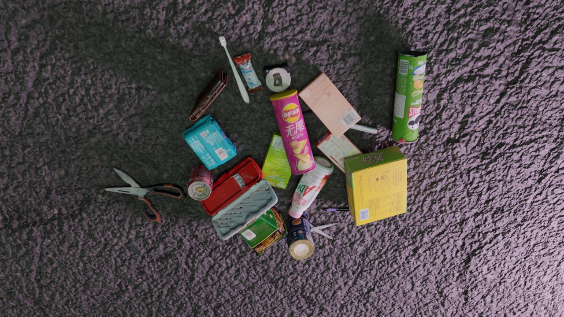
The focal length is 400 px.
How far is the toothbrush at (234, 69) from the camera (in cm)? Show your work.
Edges: (220, 36), (248, 103)
Physical size parallel to the image plane ≈ 18.0 cm
Size in the image = √((248 − 220)² + (103 − 36)²) = 73 px
Distance from the camera = focal length × physical size / size in the image = 400 × 18.0 / 73 = 98.6 cm
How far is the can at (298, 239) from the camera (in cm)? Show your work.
Edges: (296, 218), (303, 259)
Physical size parallel to the image plane ≈ 12.2 cm
Size in the image = √((303 − 296)² + (259 − 218)²) = 42 px
Distance from the camera = focal length × physical size / size in the image = 400 × 12.2 / 42 = 116.2 cm
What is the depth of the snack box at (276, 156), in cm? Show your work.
Edges: (278, 132), (264, 178)
Physical size parallel to the image plane ≈ 13.4 cm
Size in the image = √((278 − 264)² + (178 − 132)²) = 48 px
Distance from the camera = focal length × physical size / size in the image = 400 × 13.4 / 48 = 111.7 cm
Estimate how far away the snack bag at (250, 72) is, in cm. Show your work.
Edges: (241, 55), (255, 92)
Physical size parallel to the image plane ≈ 9.7 cm
Size in the image = √((255 − 241)² + (92 − 55)²) = 40 px
Distance from the camera = focal length × physical size / size in the image = 400 × 9.7 / 40 = 97.0 cm
